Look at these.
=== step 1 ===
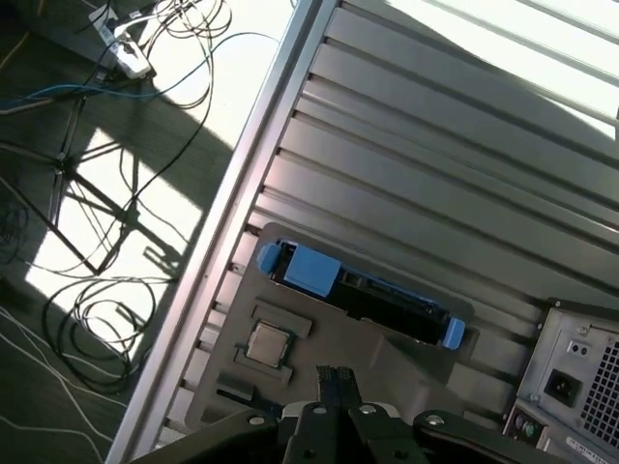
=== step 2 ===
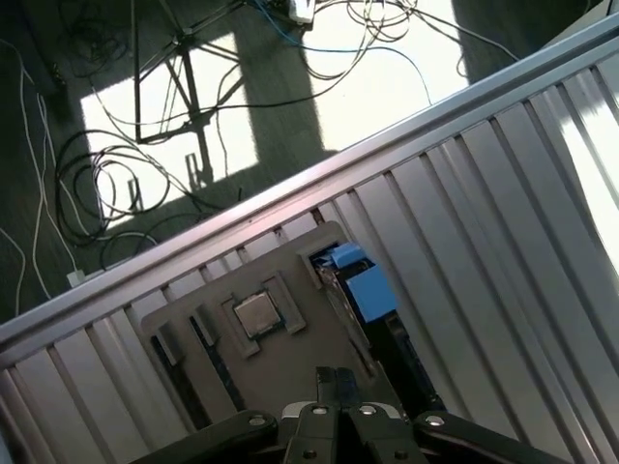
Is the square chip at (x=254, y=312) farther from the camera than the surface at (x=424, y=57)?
Nope.
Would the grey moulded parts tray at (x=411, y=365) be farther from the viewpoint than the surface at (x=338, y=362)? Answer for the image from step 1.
Nope.
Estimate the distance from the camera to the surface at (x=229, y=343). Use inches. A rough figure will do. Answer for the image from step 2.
The surface at (x=229, y=343) sits about 14 inches away.
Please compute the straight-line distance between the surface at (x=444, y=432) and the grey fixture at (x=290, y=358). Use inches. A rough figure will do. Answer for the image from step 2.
Around 10 inches, point to point.
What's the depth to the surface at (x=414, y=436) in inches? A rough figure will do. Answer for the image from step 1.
Roughly 4 inches from the viewpoint.
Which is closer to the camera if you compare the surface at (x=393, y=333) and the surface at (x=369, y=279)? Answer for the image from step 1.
It's the surface at (x=369, y=279).
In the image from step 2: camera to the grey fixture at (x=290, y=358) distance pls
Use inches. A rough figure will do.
Depth: 14 inches.
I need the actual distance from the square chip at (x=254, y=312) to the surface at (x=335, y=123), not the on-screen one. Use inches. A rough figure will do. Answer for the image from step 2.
roughly 39 inches
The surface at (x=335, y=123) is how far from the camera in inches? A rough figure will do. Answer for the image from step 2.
The depth is 48 inches.
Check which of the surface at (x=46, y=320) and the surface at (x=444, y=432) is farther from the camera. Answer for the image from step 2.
My answer is the surface at (x=46, y=320).
